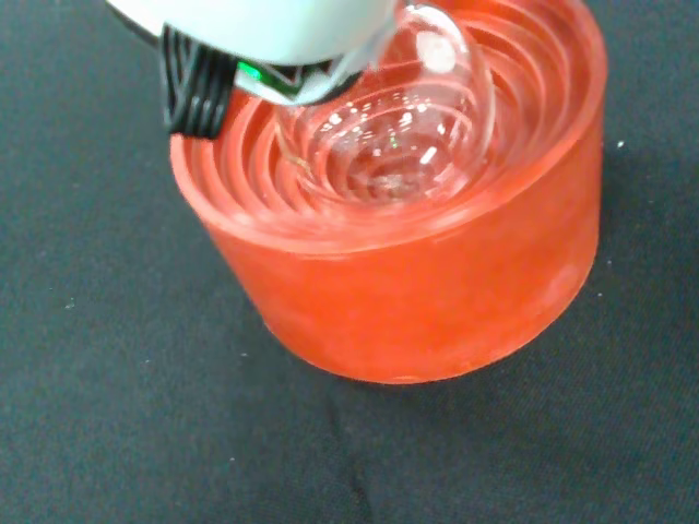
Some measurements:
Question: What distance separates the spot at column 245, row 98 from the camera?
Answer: ~16.5 centimetres

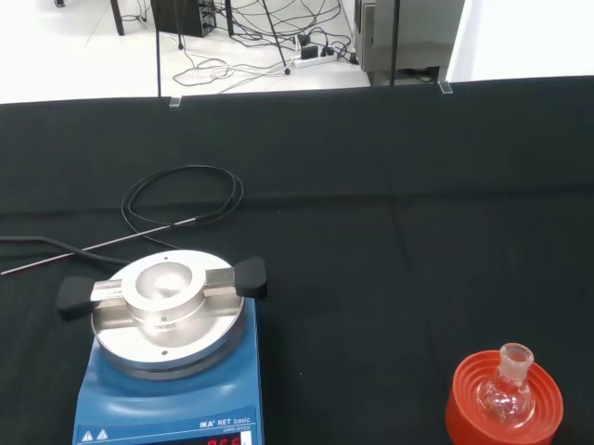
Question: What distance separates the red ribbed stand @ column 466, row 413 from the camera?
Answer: ~49.5 centimetres

